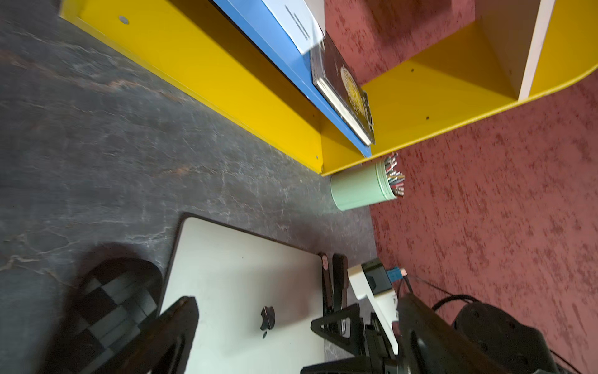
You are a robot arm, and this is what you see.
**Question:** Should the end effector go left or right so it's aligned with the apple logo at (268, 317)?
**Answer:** left

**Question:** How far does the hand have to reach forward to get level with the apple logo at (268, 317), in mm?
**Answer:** 134 millimeters

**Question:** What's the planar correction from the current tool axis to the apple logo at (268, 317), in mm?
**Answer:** 42 millimeters left, 216 millimeters down

